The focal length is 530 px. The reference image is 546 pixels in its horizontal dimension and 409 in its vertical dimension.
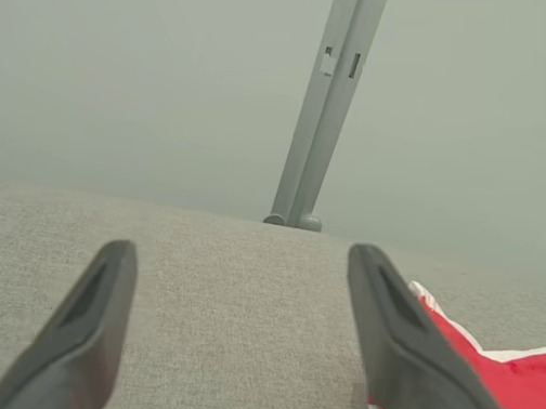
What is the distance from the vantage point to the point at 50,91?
0.70 metres

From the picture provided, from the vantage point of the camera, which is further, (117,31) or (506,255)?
(506,255)

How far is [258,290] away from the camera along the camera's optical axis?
37.6 cm

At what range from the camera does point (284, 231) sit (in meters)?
0.51

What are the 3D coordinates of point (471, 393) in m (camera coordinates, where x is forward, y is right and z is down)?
(0.074, 0.027, 0.026)

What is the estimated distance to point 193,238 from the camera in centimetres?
42.9

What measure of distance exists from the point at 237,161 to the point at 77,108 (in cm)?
24.2

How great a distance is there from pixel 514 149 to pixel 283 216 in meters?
0.38

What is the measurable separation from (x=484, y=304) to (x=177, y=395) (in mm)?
303

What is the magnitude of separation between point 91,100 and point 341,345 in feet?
1.75

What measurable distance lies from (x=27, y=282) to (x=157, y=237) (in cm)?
12.0

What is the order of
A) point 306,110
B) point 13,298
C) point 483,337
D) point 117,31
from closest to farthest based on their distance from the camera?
point 13,298 < point 483,337 < point 117,31 < point 306,110

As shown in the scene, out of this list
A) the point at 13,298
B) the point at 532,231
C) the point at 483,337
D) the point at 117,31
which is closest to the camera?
the point at 13,298

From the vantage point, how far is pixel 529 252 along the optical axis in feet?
3.21

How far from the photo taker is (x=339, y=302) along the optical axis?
0.39 metres

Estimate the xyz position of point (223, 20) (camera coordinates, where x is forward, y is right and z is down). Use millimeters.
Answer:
(710, -66, -244)

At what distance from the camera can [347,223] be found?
89.1 centimetres

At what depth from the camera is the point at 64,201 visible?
0.43 metres

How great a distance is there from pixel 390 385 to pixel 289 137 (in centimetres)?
72.9

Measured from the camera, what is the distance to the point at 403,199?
2.918 feet

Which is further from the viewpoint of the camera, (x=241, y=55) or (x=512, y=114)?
(x=512, y=114)

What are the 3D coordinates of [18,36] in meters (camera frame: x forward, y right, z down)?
(0.668, -0.329, -0.220)

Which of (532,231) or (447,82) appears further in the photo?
(532,231)
